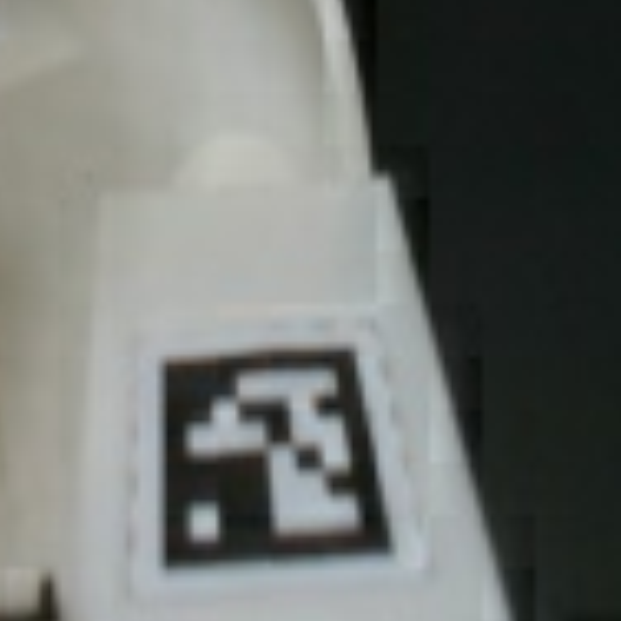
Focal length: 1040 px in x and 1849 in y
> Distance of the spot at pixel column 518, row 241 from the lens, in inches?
6.8
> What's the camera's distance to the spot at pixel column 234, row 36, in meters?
0.156
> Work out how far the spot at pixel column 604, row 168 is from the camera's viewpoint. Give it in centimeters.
17.2
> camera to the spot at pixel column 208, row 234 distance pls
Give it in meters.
0.110
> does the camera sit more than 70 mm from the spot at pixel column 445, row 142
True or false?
True.
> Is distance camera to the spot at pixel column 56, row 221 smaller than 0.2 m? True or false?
True.
